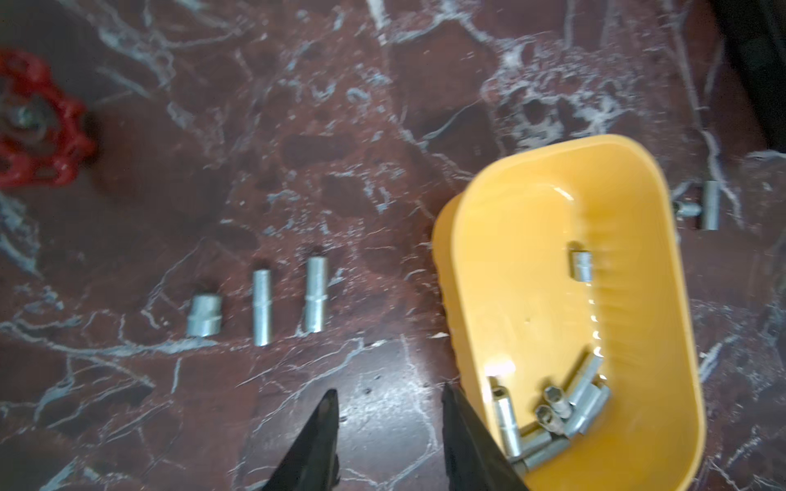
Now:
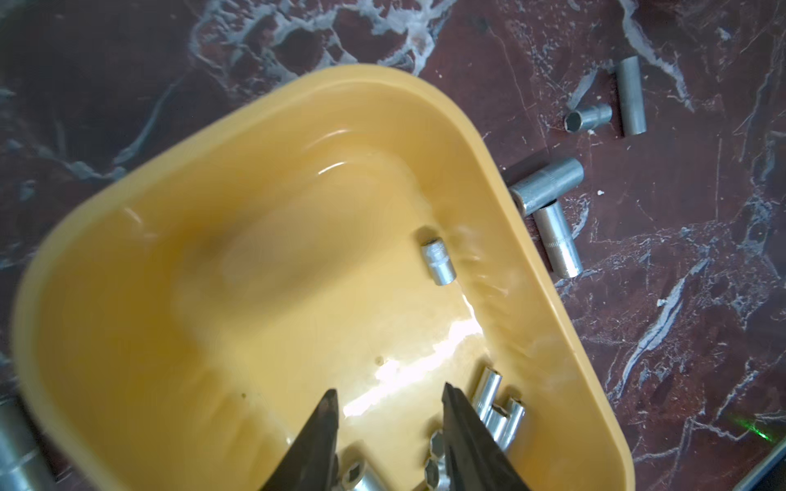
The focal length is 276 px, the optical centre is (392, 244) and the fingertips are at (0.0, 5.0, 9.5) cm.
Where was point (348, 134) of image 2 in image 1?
[567, 170]
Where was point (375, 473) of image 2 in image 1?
[510, 400]
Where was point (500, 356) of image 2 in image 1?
[603, 348]
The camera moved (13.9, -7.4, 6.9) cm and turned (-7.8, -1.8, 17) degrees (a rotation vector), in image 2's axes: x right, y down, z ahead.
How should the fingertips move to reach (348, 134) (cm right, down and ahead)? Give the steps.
In image 1: (567, 170)
Lens distortion: small
Corrected for the turn = (567, 170) rotated by (7.8, 1.8, -17) degrees = (553, 72)
Parallax in x = 553 - 348 = 205 px
Pixels from centre = 553 - 392 = 161 px
Depth = (focal length * move right - pixels from centre * move ahead) / parallax = (276 * 13.9 - 161 * 6.9) / 205 = (3836.4 - 1110.9) / 205 = 2725.5 / 205 = 13.3 cm
Right of the camera: about -2.1 cm
Down from the camera: about -5.0 cm
From the fingertips = (right, down, depth) - fingertips = (-2.1, -5.0, 13.3) - (0.0, 5.0, 9.5) = (-2.1, -10.0, 3.8) cm
Between the fingers? no
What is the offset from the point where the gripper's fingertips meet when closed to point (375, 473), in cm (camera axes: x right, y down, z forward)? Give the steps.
In image 1: (510, 400)
Lens distortion: small
Corrected for the turn = (510, 400) rotated by (7.8, 1.8, -17) degrees = (547, 316)
Parallax in x = 547 - 375 = 172 px
Pixels from centre = 547 - 392 = 155 px
Depth = (focal length * move right - pixels from centre * move ahead) / parallax = (276 * 13.9 - 155 * 6.9) / 172 = (3836.4 - 1069.5) / 172 = 2766.9 / 172 = 16.1 cm
Right of the camera: about -1.0 cm
Down from the camera: about 12.5 cm
From the fingertips = (right, down, depth) - fingertips = (-1.0, 12.5, 16.1) - (0.0, 5.0, 9.5) = (-1.0, 7.5, 6.6) cm
Between the fingers? no
